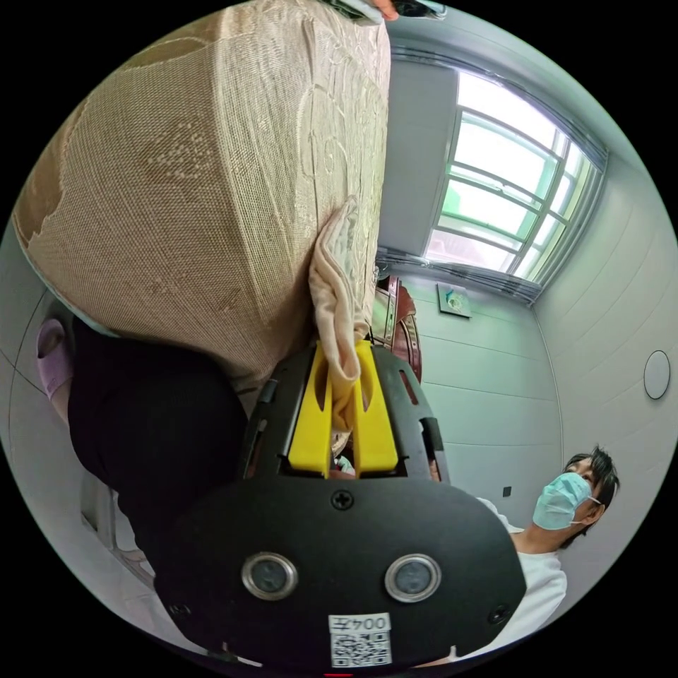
Between the surface at (x=248, y=371) and the surface at (x=477, y=377), the one that lies farther from the camera is the surface at (x=477, y=377).
The camera depth at the surface at (x=232, y=207) is 0.10m.
Seen from the camera, the surface at (x=403, y=244) lies at a depth of 2.80m.
When the surface at (x=463, y=265) and the surface at (x=263, y=275) are compared by camera distance, the farther is the surface at (x=463, y=265).
The surface at (x=455, y=289) sits 2.96m from the camera.
